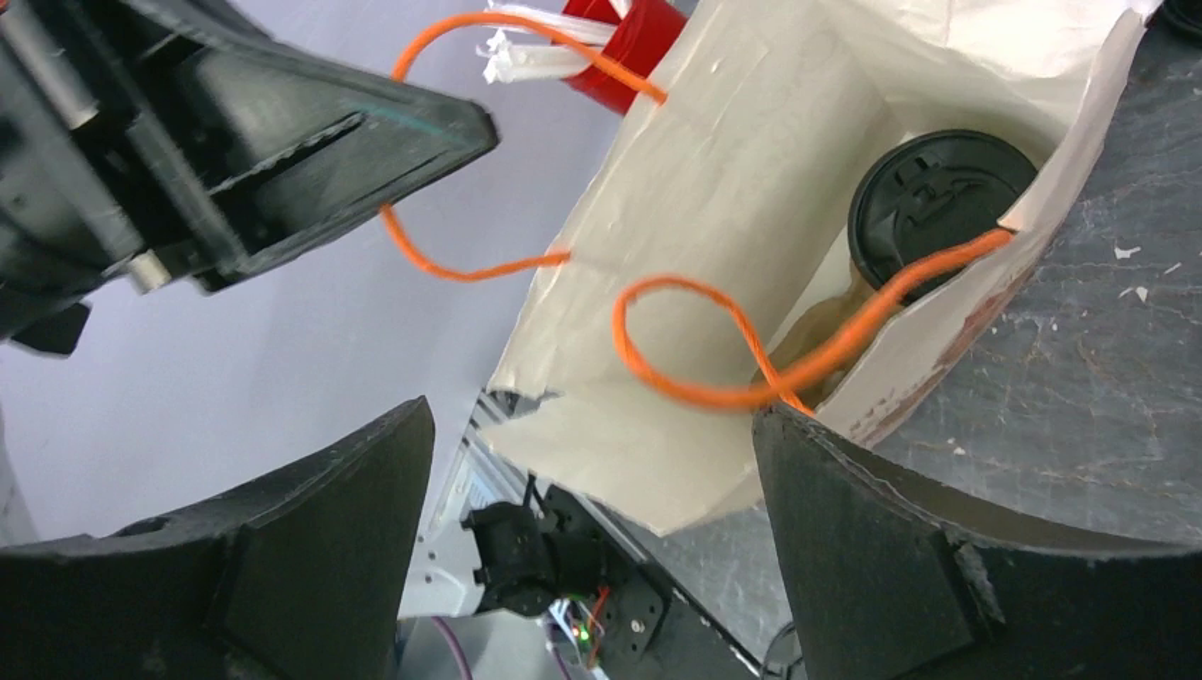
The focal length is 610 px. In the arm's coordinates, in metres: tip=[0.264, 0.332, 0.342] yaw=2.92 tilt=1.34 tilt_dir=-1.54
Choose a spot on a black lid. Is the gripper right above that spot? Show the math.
Black lid: at (937, 191)
Spot straight below the gripper: (1014, 495)
Offset right in the image ≈ 0.030 m (measured in the arm's xy plane; from this camera angle, the point appears left of the landing spot)
Offset up in the image ≈ 0.135 m
Image right, in the arm's axes = (cos(yaw), sin(yaw)) = (cos(2.92), sin(2.92)) = (-0.976, 0.220)
Image up, in the arm's axes = (-sin(yaw), cos(yaw)) = (-0.220, -0.976)
Move = offset right * image right + offset up * image up = 0.030 * (-0.976, 0.220) + 0.135 * (-0.220, -0.976) = (-0.059, -0.125) m
Target = tip + move = (0.264, 0.332) + (-0.059, -0.125) = (0.205, 0.207) m
Length of the move = sqrt((-0.059)^2 + (-0.125)^2) = 0.138 m
Lined up (within 0.02 m)? 0.138 >= 0.02, so no
